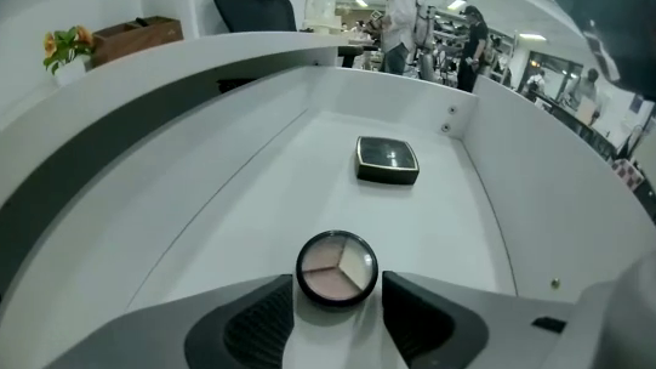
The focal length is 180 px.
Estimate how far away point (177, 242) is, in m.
0.12
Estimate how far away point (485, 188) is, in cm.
18.5
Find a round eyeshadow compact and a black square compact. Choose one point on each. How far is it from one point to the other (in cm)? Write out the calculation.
Round eyeshadow compact: pixel (337, 271), depth ≈ 9.6 cm
Black square compact: pixel (388, 159), depth ≈ 18.2 cm
Offset in the image plane ≈ 9.2 cm
Depth offset = 18.2 - 9.6 = 8.6 cm
Straight-line distance = sqrt(offset in the image plane^2 + depth offset^2) = sqrt(9.2^2 + 8.6^2) = 12.6 cm
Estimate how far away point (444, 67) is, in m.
2.83
